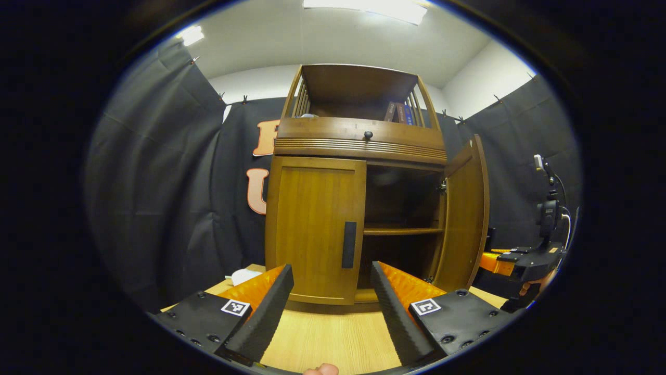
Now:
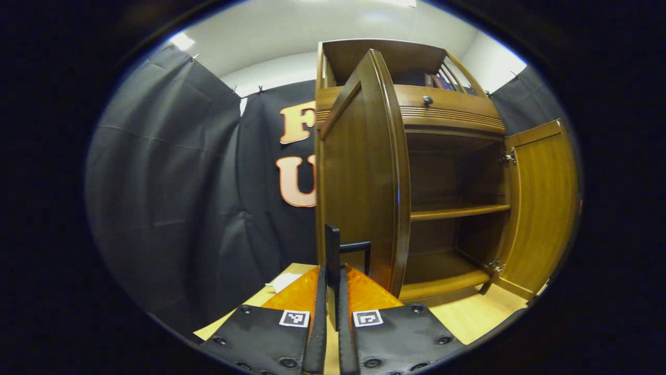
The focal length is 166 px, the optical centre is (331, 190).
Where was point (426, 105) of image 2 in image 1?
[367, 139]
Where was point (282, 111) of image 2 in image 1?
[259, 124]
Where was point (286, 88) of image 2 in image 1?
[267, 101]
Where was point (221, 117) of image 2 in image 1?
[205, 123]
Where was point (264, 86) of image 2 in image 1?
[248, 97]
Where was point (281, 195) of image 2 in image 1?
[247, 201]
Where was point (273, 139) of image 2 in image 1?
[247, 150]
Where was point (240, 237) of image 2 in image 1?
[207, 235]
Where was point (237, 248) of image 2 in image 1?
[203, 245]
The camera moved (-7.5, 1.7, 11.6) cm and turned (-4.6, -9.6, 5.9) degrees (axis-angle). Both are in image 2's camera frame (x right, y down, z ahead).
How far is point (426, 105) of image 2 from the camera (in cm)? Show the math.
In image 1: (367, 139)
Lens distortion: too large to triangulate
Depth by eye ≈ 32.8 cm
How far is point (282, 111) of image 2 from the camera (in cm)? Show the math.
In image 1: (259, 124)
Lens distortion: too large to triangulate
Depth by eye ≈ 94.5 cm
